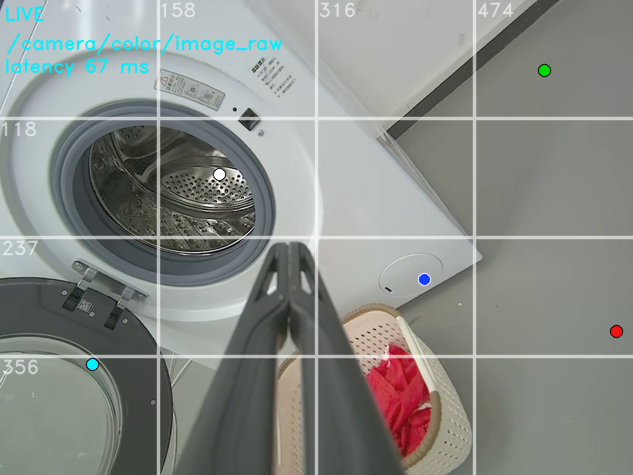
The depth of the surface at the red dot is 18 inches.
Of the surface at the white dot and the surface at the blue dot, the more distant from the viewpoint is the surface at the white dot.
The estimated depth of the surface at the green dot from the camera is 31 inches.
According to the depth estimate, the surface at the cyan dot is 20 inches from the camera.
